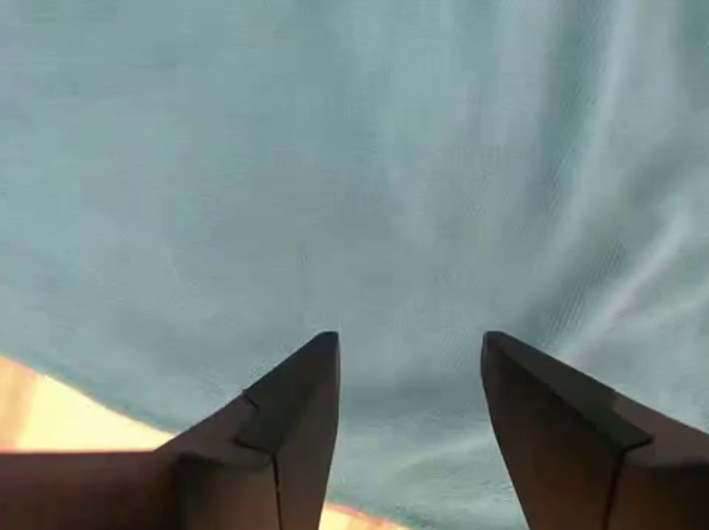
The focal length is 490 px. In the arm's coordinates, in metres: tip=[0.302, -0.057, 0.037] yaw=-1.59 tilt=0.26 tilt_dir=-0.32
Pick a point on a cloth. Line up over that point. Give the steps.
Cloth: at (207, 178)
Going straight down, the gripper lands at: (391, 315)
Error right in the picture ≈ -0.057 m
Error up in the picture ≈ 0.045 m
Picture right, in the arm's axes = (cos(yaw), sin(yaw)) = (cos(-1.59), sin(-1.59)) = (-0.019, -1.000)
Picture up, in the arm's axes = (-sin(yaw), cos(yaw)) = (1.000, -0.019)
Move = error right × picture right + error up × picture up = -0.057 × (-0.019, -1.000) + 0.045 × (1.000, -0.019) = (0.046, 0.056) m
Goal = tip + move = (0.302, -0.057) + (0.046, 0.056) = (0.348, -0.001) m
Length of the move = √(0.046² + 0.056²) = 0.072 m
Lined up to begin with (within 0.02 m)? 0.072 ≥ 0.02, so no
